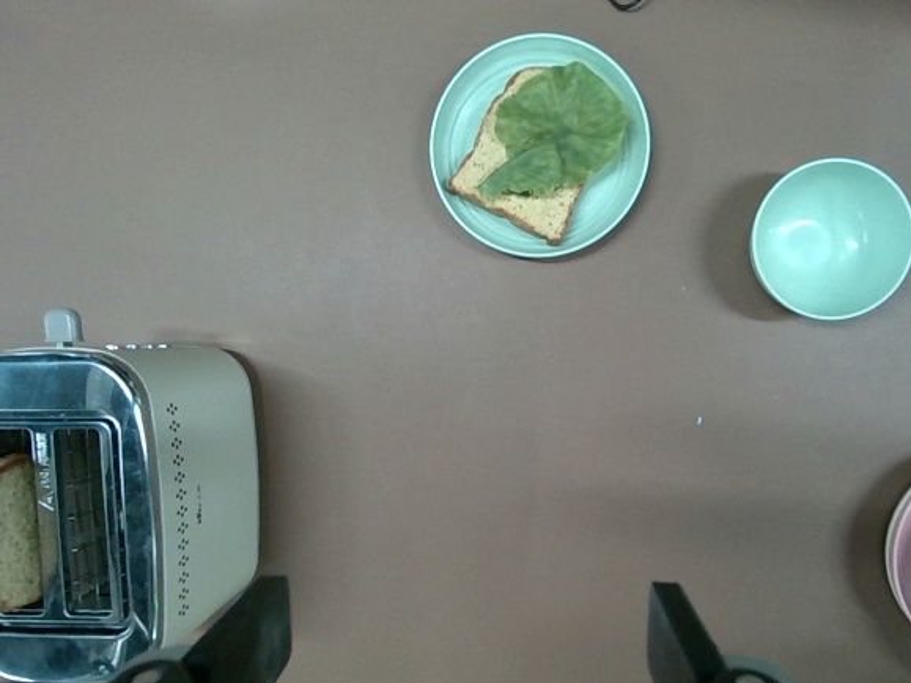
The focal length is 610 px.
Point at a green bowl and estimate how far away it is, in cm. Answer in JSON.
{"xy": [834, 228], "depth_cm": 54.9}
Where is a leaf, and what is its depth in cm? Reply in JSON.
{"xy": [560, 126], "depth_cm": 54.4}
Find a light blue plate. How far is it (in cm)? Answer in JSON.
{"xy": [606, 200], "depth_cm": 56.3}
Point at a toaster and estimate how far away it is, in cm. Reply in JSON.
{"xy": [137, 431], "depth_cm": 43.2}
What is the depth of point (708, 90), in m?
0.56
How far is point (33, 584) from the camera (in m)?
0.45
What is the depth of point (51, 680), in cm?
45.6
